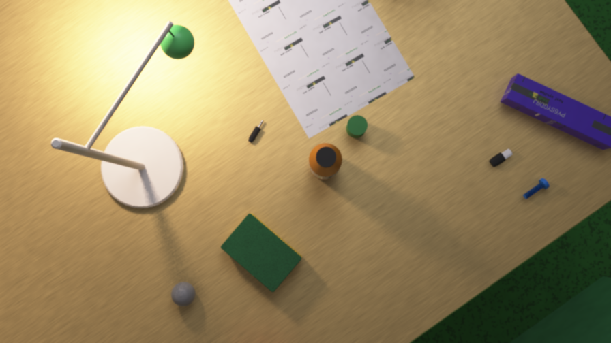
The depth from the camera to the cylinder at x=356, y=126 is 103.0 centimeters.
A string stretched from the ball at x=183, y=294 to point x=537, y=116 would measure 65.7 centimeters.
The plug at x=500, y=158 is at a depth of 105.2 centimeters.
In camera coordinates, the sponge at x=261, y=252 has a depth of 101.9 centimeters.
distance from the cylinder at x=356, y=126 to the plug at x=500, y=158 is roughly 24.8 centimeters
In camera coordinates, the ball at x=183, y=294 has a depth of 101.6 centimeters.
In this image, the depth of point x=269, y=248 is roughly 102.0 centimeters.
